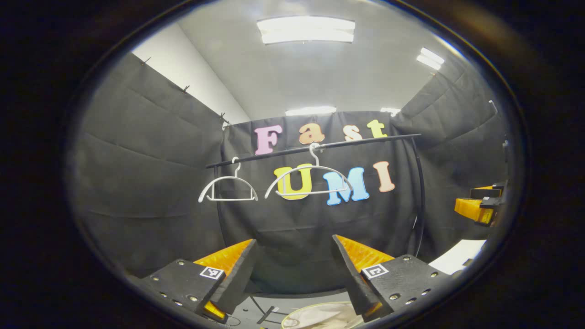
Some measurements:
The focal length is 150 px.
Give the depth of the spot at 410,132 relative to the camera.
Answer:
1.023 metres
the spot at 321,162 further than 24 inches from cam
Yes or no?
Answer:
yes
